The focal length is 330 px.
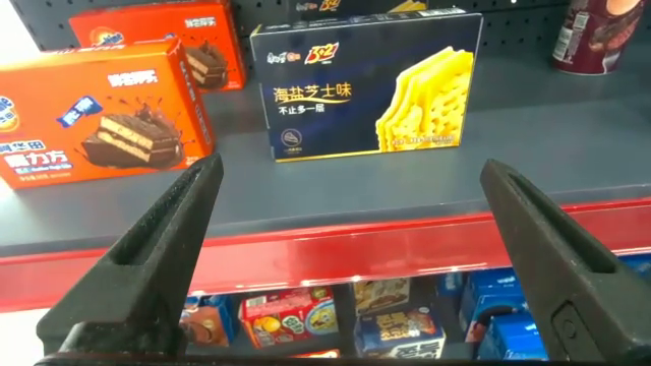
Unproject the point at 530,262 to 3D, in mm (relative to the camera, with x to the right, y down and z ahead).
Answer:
(59, 21, 93)

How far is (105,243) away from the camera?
228mm

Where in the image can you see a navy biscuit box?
(366, 87)

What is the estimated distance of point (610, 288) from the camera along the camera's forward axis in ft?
0.24

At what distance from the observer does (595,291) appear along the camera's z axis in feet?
0.23

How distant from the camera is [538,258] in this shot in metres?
0.09

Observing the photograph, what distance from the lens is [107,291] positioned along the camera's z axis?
0.227 ft

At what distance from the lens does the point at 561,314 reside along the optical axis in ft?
0.26

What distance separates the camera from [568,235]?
87 millimetres

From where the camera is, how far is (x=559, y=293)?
81 mm
